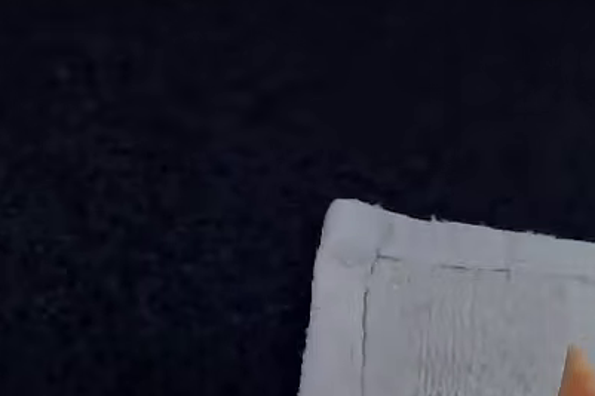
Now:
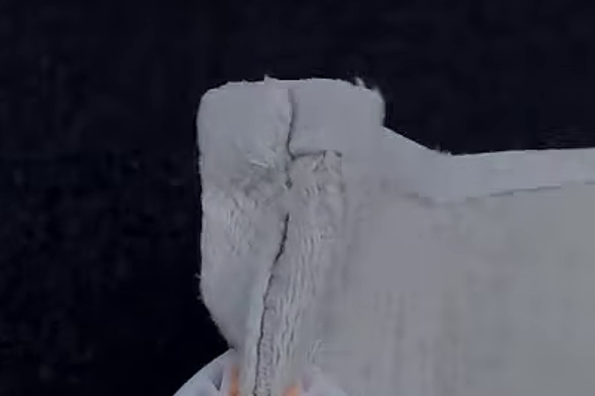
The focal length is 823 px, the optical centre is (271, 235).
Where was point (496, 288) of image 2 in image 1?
out of view
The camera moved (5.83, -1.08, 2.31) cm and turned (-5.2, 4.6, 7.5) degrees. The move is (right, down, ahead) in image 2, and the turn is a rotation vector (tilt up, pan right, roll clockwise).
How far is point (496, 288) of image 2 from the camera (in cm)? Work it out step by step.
Match in image 1: out of view, so can't triangulate
Depth: about 15.9 cm
